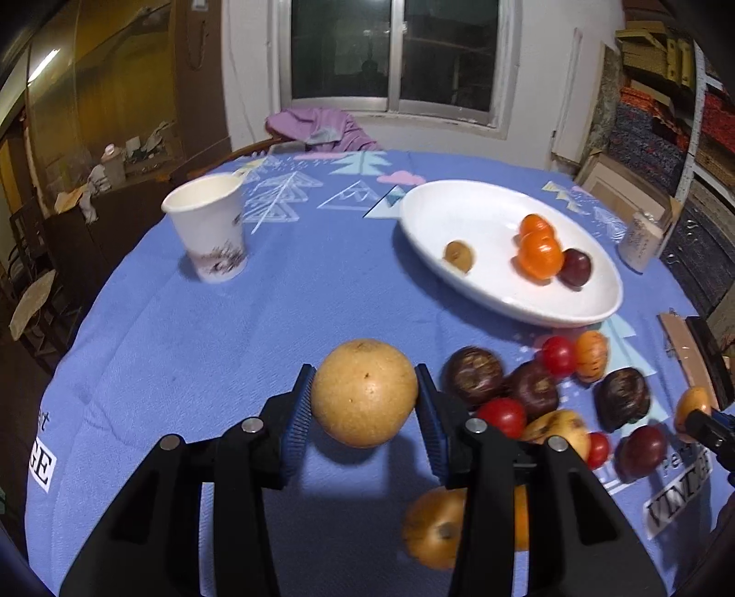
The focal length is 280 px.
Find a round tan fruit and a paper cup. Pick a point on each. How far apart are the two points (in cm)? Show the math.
Round tan fruit: at (364, 393), depth ≈ 9.5 cm
Paper cup: at (209, 228), depth ≈ 19.6 cm
Offset across the image ≈ 15.3 cm
Depth offset = 19.6 − 9.5 = 10.1 cm
Straight-line distance = √(offset across the image² + depth offset²) = √(15.3² + 10.1²) = 18.3 cm
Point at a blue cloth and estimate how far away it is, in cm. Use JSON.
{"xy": [230, 345], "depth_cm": 18.7}
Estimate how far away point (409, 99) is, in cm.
113.1
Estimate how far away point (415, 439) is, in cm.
14.7
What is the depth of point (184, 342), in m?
0.184
